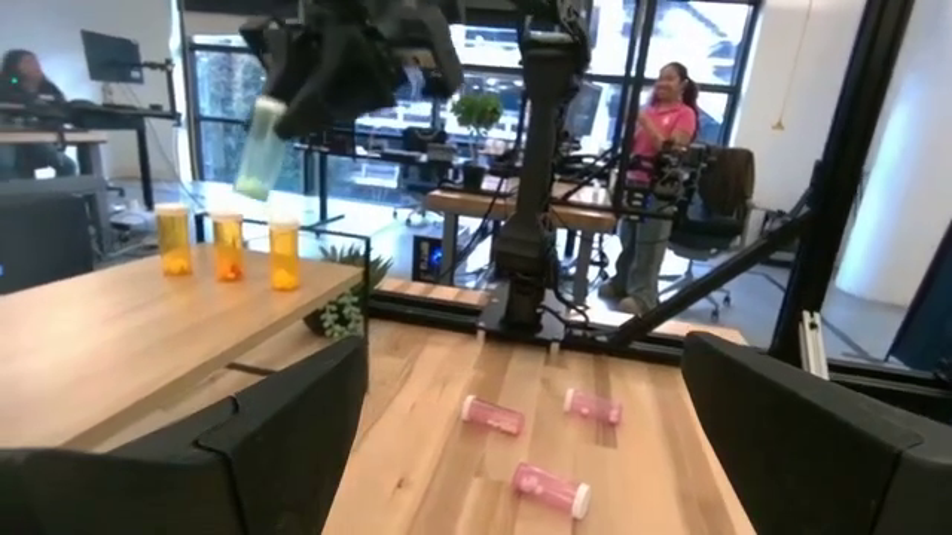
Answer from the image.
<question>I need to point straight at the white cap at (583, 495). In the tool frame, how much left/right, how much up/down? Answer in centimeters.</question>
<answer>7.2 cm right, 24.6 cm down</answer>
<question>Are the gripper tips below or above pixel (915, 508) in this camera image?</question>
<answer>above</answer>
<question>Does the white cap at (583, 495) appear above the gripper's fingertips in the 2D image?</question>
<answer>no</answer>
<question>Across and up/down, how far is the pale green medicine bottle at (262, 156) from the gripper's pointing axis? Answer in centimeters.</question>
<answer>14.9 cm left, 2.0 cm up</answer>
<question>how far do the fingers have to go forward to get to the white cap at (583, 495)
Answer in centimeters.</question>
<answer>20.6 cm</answer>
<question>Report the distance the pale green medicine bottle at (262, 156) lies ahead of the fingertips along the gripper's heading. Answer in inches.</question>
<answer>8.4 in</answer>
